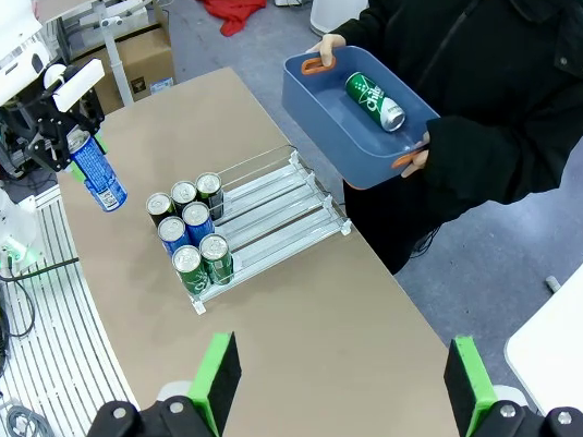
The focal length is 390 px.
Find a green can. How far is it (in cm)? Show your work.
Location: (375, 100)
Opposite edges: (365, 112), (384, 92)
Size in pixels = √((384 − 365)² + (112 − 92)²) = 28 px
Real size ≈ 5.3 cm
Distance from the camera = focal length × real size ÷ size in pixels = 390 × 5.3 ÷ 28 = 73.8 cm
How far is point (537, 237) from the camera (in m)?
2.071
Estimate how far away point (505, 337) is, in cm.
176.2
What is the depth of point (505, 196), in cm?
68.9
